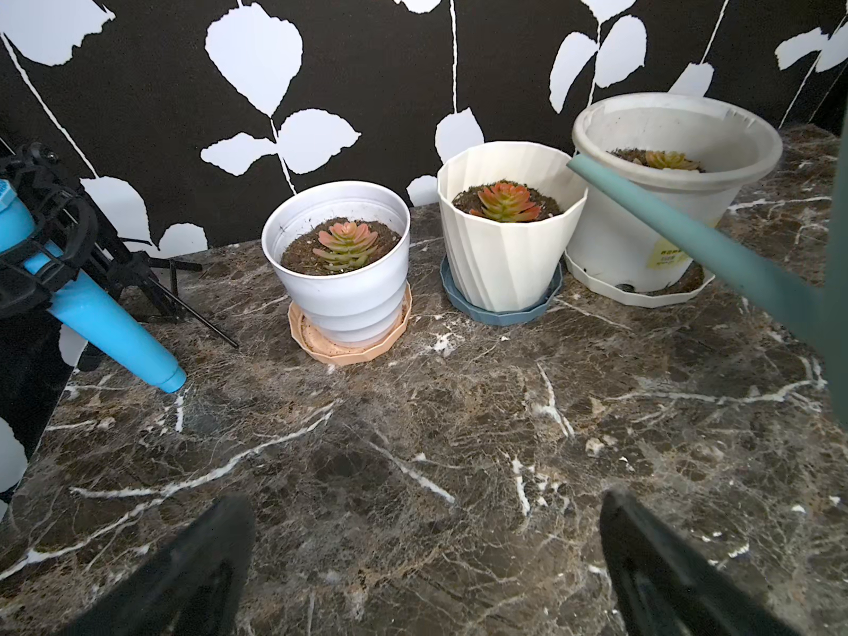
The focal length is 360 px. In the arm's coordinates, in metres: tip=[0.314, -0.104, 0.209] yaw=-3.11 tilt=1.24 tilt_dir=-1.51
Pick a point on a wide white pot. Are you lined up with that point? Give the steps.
Wide white pot: pixel (350, 302)
Where the gripper would land, going straight down: (448, 610)
Error right in the picture ≈ -0.070 m
Error up in the picture ≈ 0.180 m
Picture right, in the arm's axes = (cos(yaw), sin(yaw)) = (cos(-3.11), sin(-3.11)) = (-1.000, -0.032)
Picture up, in the arm's axes = (-sin(yaw), cos(yaw)) = (0.032, -1.000)
Move = error right × picture right + error up × picture up = -0.070 × (-1.000, -0.032) + 0.180 × (0.032, -1.000) = (0.076, -0.178) m
Goal = tip + move = (0.314, -0.104) + (0.076, -0.178) = (0.390, -0.282) m
Distance to move = √(0.076² + (-0.178)²) = 0.194 m
Lined up (within 0.02 m)? 0.194 ≥ 0.02, so no
